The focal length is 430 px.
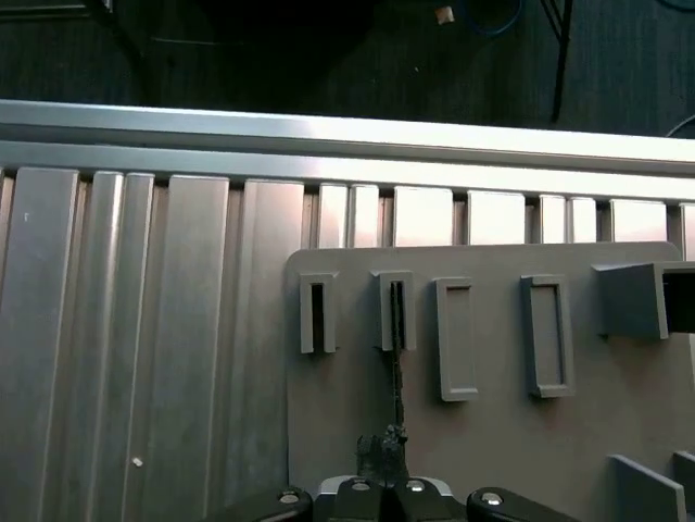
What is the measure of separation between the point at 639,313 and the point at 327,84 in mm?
1004

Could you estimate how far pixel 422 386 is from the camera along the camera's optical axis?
21.3 centimetres

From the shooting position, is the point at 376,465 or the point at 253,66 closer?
the point at 376,465

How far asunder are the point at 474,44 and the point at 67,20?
1.047 m

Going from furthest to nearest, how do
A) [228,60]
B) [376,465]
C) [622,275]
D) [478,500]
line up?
[228,60] → [622,275] → [376,465] → [478,500]

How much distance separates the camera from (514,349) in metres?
0.215

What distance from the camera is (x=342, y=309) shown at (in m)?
0.215

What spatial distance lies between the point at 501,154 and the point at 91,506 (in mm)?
274

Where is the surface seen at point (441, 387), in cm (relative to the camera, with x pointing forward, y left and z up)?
(20.2, -4.5, -5.7)

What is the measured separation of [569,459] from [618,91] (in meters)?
1.219

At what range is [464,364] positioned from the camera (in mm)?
205

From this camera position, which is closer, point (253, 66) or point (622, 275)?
point (622, 275)

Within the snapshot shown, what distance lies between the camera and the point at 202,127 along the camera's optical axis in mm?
224

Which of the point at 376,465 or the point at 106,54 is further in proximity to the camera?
the point at 106,54

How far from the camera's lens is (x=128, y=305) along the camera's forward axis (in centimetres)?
21.6

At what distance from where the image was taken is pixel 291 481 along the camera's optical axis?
0.208 metres

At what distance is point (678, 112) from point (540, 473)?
129.9cm

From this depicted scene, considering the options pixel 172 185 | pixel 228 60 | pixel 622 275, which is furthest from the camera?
pixel 228 60

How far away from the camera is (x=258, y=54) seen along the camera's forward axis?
105.3 centimetres

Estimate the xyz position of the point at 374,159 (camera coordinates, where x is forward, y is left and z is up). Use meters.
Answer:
(0.230, -0.015, 0.057)

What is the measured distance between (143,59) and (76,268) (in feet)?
3.388

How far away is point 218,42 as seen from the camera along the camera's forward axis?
3.442 ft

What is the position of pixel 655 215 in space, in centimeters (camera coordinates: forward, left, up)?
(23.2, -16.9, 2.8)
